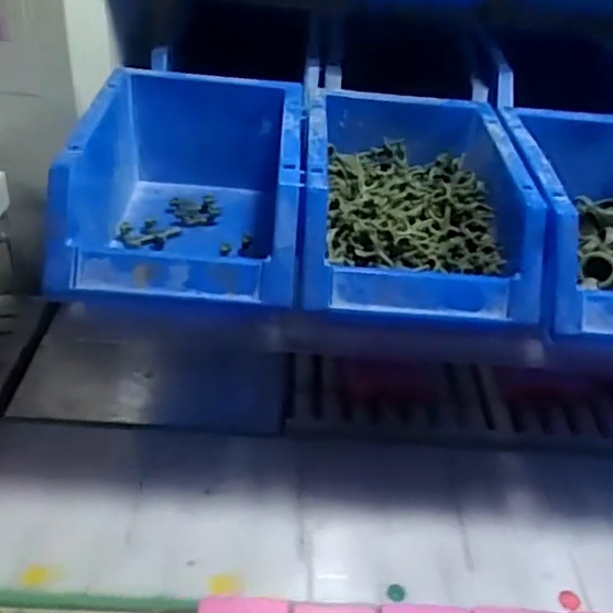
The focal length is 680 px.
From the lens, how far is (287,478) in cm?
41.6

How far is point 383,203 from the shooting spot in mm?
400

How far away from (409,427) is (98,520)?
214 millimetres

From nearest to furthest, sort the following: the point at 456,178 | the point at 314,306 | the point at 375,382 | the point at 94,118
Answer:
the point at 314,306 → the point at 94,118 → the point at 456,178 → the point at 375,382

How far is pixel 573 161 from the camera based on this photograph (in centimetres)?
48.2

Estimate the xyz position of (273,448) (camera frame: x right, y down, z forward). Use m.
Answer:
(-0.021, 0.091, 0.438)

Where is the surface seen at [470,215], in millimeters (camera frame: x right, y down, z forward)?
(97, -54, 404)

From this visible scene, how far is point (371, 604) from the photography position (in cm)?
34.8

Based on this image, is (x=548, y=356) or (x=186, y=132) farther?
(x=186, y=132)

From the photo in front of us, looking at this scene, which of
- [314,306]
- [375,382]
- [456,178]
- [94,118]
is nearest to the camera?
[314,306]

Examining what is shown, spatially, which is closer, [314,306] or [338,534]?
[314,306]

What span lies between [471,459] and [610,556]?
0.315 feet

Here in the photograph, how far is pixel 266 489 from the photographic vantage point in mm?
408

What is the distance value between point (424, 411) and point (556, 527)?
123 millimetres

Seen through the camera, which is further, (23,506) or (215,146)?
(215,146)

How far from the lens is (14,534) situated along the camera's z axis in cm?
37.4

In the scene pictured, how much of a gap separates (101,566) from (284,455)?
0.414 feet

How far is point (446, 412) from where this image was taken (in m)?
0.490

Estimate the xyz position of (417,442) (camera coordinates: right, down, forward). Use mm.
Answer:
(75, 92, 457)

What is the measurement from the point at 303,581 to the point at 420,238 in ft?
0.652

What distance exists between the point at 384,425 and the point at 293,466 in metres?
0.084

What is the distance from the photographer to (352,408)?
48.5 cm

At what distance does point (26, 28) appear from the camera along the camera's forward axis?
1.474 feet
